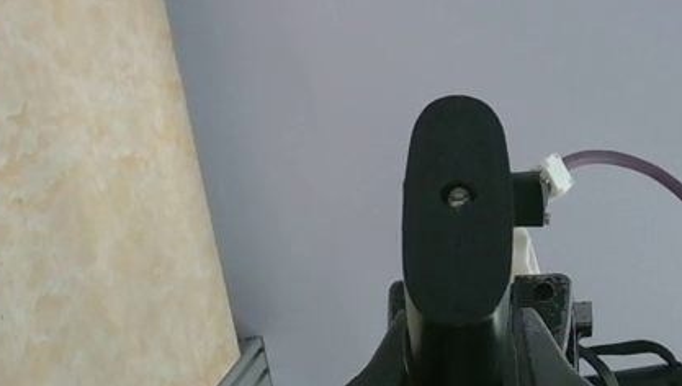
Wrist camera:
- Judge whether the point at [48, 341] lies more than 30 centimetres away from the camera. Return JSON.
- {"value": true}
- Judge whether the point at [0, 201] lies more than 30 centimetres away from the camera. Return JSON.
- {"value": true}
- Judge whether the point at [427, 296] lies more than 6.5 centimetres away from the camera. Return JSON.
- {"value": true}
- Judge whether the point at [293, 265] lies more than 50 centimetres away from the camera. Return JSON.
- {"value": true}
- Judge whether the point at [507, 219] lies more than 15 centimetres away from the camera. Return JSON.
- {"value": false}
